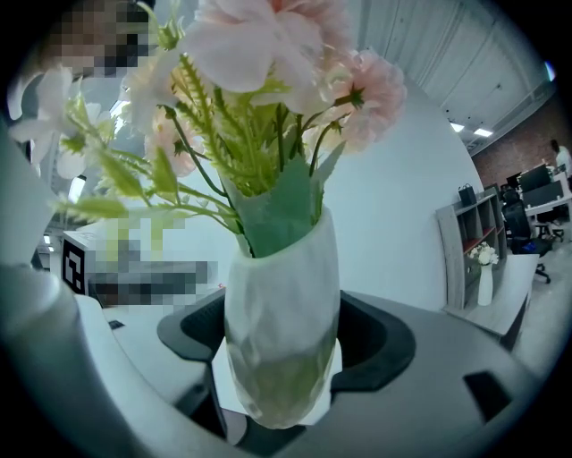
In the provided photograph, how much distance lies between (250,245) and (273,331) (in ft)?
0.172

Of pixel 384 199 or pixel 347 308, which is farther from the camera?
pixel 384 199

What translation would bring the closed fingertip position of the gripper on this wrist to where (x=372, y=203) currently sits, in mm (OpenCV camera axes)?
(389, -158, 426)

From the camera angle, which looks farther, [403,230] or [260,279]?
[403,230]

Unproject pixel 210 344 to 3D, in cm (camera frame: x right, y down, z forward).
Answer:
(-5.1, 8.0, 6.8)

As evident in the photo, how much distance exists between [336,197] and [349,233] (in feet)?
0.541

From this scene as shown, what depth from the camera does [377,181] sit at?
528 millimetres

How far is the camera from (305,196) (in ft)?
0.257

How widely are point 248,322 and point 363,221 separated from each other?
60.0 cm

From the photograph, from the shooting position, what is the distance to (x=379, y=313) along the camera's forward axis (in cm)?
6.1

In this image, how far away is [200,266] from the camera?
27.31 inches

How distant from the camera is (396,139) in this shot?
506mm

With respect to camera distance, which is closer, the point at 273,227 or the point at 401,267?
the point at 273,227

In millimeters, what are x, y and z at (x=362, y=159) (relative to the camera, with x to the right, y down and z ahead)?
(355, -312, 537)

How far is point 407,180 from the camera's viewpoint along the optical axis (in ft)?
1.652

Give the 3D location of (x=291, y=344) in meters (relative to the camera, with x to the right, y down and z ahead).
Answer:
(0.004, 0.068, 0.064)

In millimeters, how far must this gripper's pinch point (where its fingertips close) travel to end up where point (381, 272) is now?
645

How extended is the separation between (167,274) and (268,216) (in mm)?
1023

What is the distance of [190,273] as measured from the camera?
696 millimetres

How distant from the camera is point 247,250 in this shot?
0.083m

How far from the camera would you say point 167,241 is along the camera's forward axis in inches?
28.01

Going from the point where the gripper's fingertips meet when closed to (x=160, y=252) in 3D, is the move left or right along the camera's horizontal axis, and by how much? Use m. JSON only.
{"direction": "left", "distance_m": 0.833}

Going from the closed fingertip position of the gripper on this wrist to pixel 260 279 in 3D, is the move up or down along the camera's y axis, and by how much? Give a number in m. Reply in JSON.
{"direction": "up", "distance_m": 0.024}

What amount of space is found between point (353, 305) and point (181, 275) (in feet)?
3.136
